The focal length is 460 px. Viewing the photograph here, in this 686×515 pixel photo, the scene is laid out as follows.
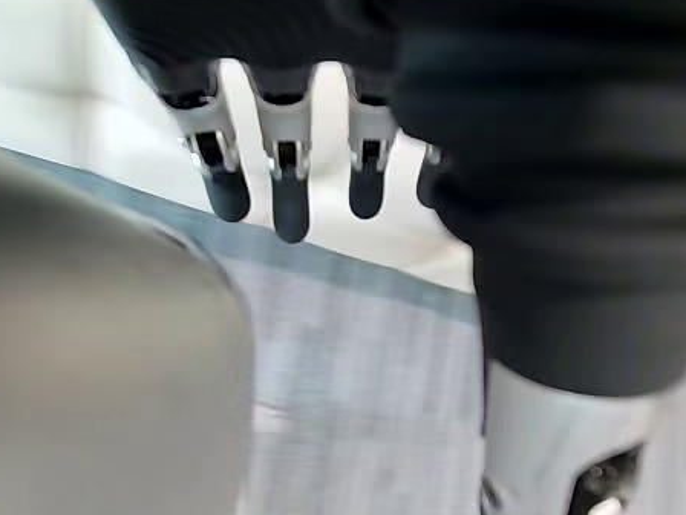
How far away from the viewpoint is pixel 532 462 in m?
0.07

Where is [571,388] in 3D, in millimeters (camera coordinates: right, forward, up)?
(33, 65, -19)

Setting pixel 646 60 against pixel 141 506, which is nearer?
pixel 646 60

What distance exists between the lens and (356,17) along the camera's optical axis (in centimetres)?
6.3

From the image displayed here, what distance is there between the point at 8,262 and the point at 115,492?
0.08 meters

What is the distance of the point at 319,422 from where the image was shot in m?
0.62

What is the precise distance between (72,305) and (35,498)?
2.27 inches

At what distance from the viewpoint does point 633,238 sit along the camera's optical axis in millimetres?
56

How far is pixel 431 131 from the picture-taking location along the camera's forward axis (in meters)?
0.06

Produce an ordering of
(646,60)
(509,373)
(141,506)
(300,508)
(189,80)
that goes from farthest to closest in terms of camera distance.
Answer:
(300,508)
(141,506)
(189,80)
(509,373)
(646,60)

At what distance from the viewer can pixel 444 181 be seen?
0.07m

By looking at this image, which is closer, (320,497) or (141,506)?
(141,506)

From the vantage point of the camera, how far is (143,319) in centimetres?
17.0

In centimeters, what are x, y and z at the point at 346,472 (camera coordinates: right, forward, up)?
(0.6, 62.2, -30.3)

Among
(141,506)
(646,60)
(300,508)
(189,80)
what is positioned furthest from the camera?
(300,508)

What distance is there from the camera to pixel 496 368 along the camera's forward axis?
7.2cm

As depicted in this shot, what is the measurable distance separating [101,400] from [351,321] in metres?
0.54

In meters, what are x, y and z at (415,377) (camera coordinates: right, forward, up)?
(0.115, 0.712, -0.189)

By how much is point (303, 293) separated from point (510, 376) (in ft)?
1.93

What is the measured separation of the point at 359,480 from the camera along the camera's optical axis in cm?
62.9

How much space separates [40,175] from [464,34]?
0.16 meters

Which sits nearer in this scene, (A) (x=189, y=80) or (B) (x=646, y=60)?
(B) (x=646, y=60)
